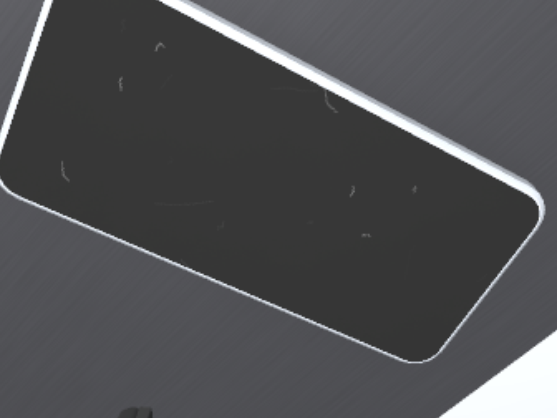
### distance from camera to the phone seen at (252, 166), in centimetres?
Looks like 19 cm.

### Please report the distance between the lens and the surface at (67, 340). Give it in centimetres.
23 cm, roughly.

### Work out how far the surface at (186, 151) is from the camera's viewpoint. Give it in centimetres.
Roughly 19 cm.

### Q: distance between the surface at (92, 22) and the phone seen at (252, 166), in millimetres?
Just about 54 mm.

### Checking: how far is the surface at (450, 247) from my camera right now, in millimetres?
It's 205 mm away.

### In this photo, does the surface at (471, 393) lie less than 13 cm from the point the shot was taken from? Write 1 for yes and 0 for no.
0

